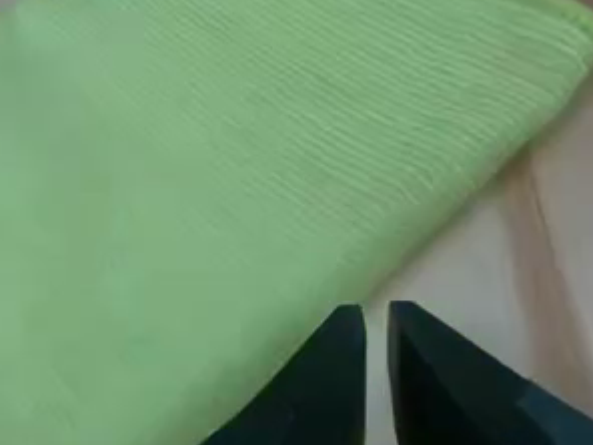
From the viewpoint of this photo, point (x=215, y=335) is 13.8 cm away.
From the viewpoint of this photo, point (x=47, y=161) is 16.9 cm away.
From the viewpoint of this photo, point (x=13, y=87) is 18.3 cm away.
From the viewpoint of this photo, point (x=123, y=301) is 14.7 cm away.
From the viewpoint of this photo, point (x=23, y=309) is 15.2 cm away.
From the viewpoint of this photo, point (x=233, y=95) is 16.2 cm away.
